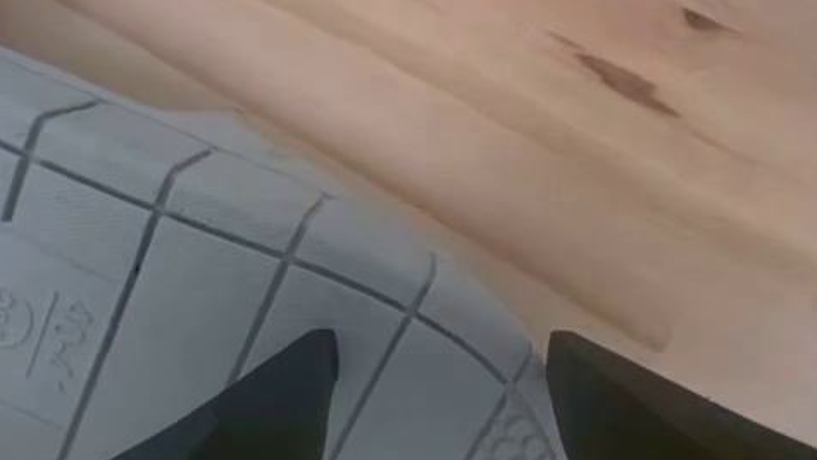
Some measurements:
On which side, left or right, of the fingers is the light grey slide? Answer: Left.
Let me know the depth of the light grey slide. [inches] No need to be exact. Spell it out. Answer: Four inches.
